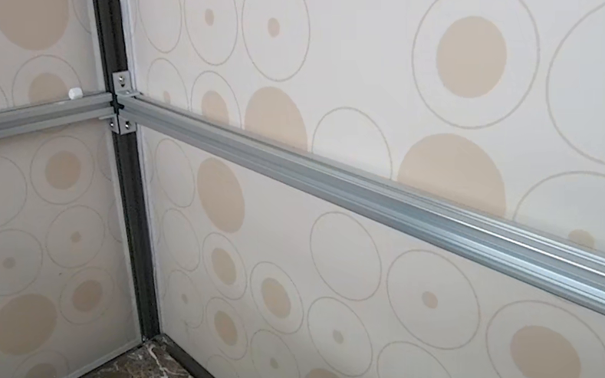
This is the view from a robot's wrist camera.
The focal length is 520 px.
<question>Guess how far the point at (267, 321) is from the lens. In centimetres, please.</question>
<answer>73.8</answer>
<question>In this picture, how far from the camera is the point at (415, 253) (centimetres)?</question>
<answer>52.8</answer>
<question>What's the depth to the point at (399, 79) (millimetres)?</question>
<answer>486</answer>
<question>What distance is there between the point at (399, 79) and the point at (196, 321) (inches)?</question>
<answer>22.8</answer>
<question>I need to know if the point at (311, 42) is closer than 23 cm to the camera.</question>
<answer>nope</answer>
